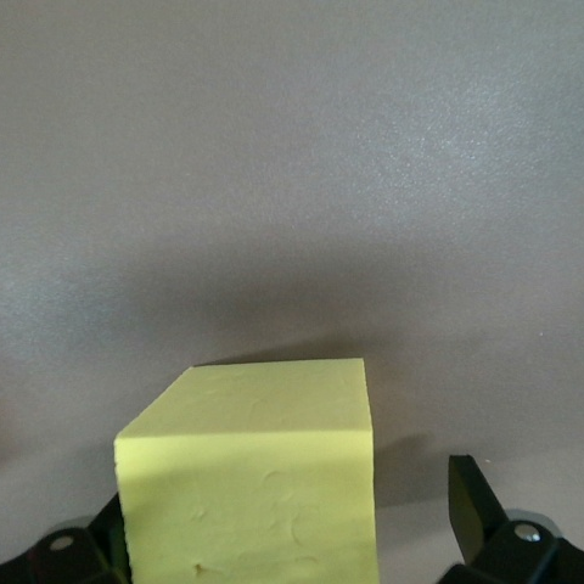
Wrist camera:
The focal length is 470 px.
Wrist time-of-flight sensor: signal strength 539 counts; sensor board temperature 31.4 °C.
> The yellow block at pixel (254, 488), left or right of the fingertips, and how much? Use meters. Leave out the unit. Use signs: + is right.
-0.009
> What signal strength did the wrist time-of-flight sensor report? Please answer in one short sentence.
The sensor reported a signal strength of 539 counts.
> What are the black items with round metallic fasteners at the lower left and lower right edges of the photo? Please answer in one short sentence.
They appear to be the fingers of the gripper.
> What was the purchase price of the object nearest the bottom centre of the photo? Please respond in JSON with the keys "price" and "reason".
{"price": null, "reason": "The price cannot be determined from the photo."}
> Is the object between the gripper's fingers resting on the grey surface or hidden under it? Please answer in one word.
On
